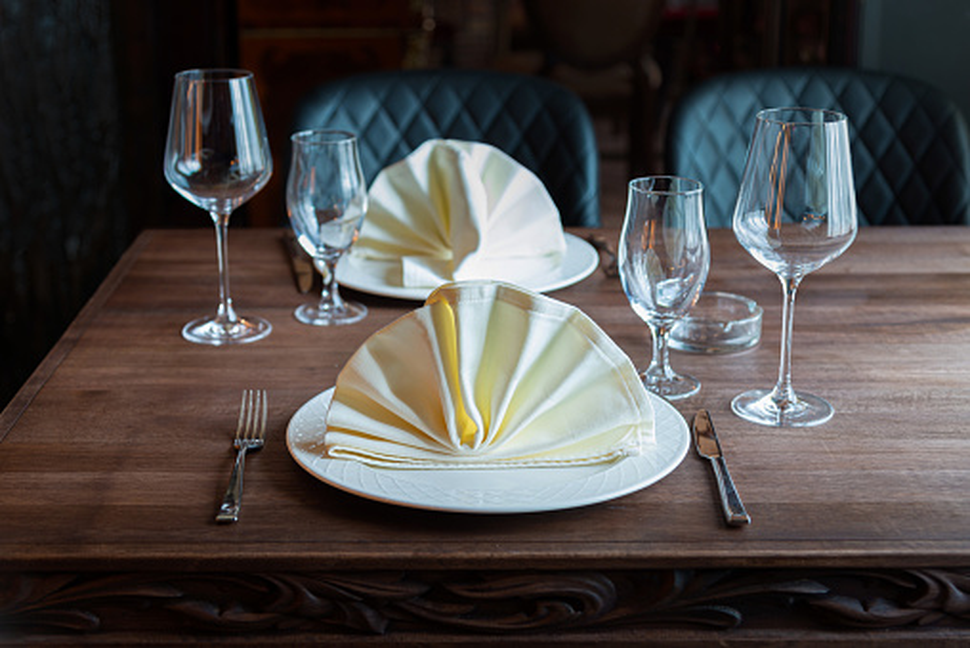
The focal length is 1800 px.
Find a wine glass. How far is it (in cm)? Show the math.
Pixel: (793, 232)
Edges: (781, 423), (804, 109)
Size in the image = sqrt((804 - 781)^2 + (423 - 109)^2) = 315 px
True size ≈ 22.5 cm
Depth = focal length * true size / size in the image = 1800 * 22.5 / 315 = 128.6 cm
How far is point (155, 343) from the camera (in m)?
1.525
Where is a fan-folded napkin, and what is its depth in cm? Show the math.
Pixel: (487, 388)
Edges: (335, 392), (640, 385)
Size in the image = sqrt((640 - 335)^2 + (392 - 385)^2) = 305 px
True size ≈ 21.6 cm
Depth = focal length * true size / size in the image = 1800 * 21.6 / 305 = 127.5 cm
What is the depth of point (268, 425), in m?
1.334
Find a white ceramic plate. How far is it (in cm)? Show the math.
Pixel: (489, 480)
Edges: (291, 453), (669, 473)
Size in the image = sqrt((669 - 291)^2 + (473 - 453)^2) = 379 px
True size ≈ 25.5 cm
Depth = focal length * true size / size in the image = 1800 * 25.5 / 379 = 121.1 cm
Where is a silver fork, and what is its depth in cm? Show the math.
Pixel: (243, 444)
Edges: (226, 520), (258, 390)
Size in the image = sqrt((258 - 226)^2 + (520 - 390)^2) = 134 px
True size ≈ 9.8 cm
Depth = focal length * true size / size in the image = 1800 * 9.8 / 134 = 131.6 cm
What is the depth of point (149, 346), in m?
1.515
